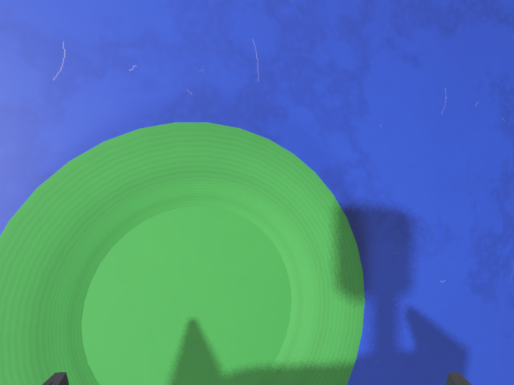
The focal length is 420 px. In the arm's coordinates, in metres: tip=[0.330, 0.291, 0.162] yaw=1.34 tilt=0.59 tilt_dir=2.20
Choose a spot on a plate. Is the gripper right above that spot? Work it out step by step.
Plate: at (181, 267)
Going straight down, the gripper lands at: (177, 298)
Offset right in the picture ≈ 0.002 m
Offset up in the picture ≈ 0.014 m
Picture right, in the arm's axes = (cos(yaw), sin(yaw)) = (cos(1.34), sin(1.34)) = (0.229, 0.973)
Picture up, in the arm's axes = (-sin(yaw), cos(yaw)) = (-0.973, 0.229)
Move = offset right × picture right + offset up × picture up = 0.002 × (0.229, 0.973) + 0.014 × (-0.973, 0.229) = (-0.013, 0.005) m
New position = tip + move = (0.330, 0.291) + (-0.013, 0.005) = (0.317, 0.296) m
Length of the move = √((-0.013)² + 0.005²) = 0.014 m
Lined up (within 0.02 m)? 0.014 < 0.02, so yes
